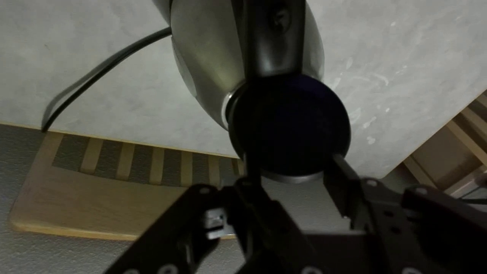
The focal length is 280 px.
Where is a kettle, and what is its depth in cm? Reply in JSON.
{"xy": [249, 52], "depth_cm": 19.7}
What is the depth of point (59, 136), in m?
0.498
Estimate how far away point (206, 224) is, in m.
0.112
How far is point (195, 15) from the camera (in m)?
0.259
